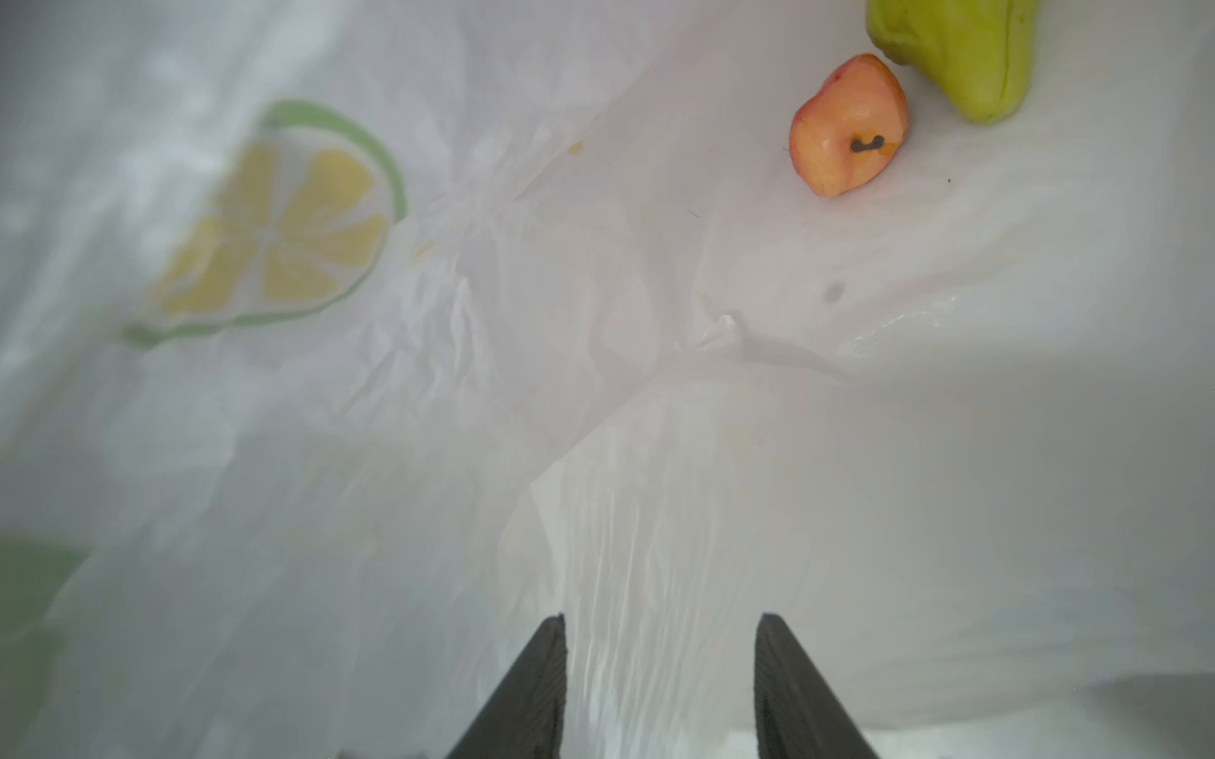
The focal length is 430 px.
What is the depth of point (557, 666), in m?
0.085
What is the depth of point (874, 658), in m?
0.154
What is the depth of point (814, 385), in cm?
20.7
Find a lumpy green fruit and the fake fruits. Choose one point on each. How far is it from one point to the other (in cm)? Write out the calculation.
Lumpy green fruit: at (953, 52), depth ≈ 17.3 cm
Fake fruits: at (848, 125), depth ≈ 19.2 cm
Difference in the image plane ≈ 3.7 cm
Depth difference = 19.2 - 17.3 = 1.9 cm
Distance = sqrt(difference in the image plane^2 + depth difference^2) = sqrt(3.7^2 + 1.9^2) = 4.2 cm
